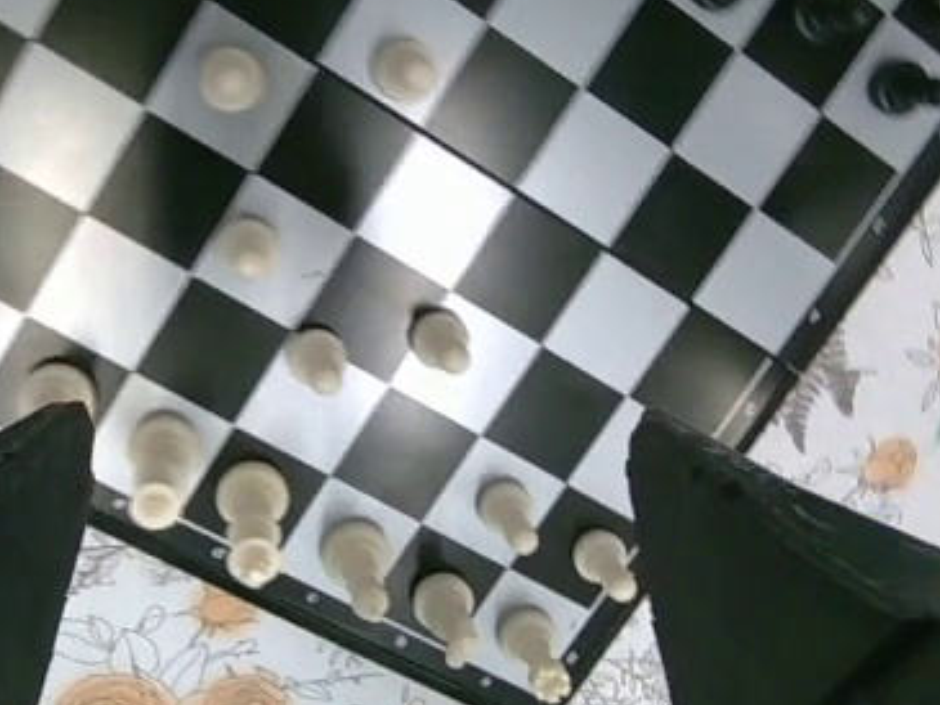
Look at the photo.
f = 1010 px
> gripper left or right of the board located at (652,186)?
Left
> To back off from the small round-headed cream-white pawn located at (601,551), should the gripper slide right or left?
Left
> If the gripper moves 3.3 cm forward, will its fingertips overshoot the small round-headed cream-white pawn? Answer yes or no.
No
> With respect to the image's vertical axis, is the small round-headed cream-white pawn displaced down or up from the board located at (652,186)?
Down
